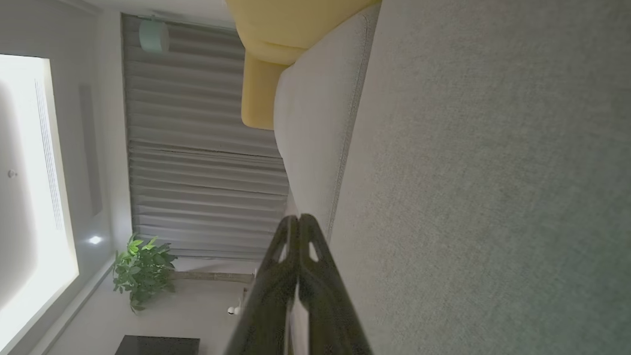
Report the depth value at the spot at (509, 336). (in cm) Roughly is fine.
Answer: ~13 centimetres.
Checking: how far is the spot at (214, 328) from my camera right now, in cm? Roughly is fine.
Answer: ~280 centimetres.
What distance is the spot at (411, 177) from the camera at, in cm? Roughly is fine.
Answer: ~23 centimetres.
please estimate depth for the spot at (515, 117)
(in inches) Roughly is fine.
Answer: ~6 inches.
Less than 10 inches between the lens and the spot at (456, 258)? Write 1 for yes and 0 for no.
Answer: 1
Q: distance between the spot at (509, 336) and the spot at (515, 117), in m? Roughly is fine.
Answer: ~0.10 metres.
